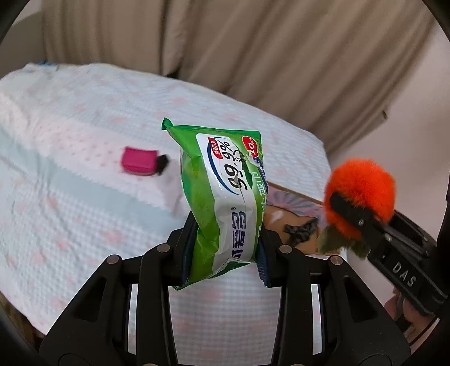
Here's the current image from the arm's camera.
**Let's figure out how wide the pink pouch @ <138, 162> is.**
About 7.0 cm, judging by the image.

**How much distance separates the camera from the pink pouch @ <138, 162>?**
I'd estimate 40.7 cm.

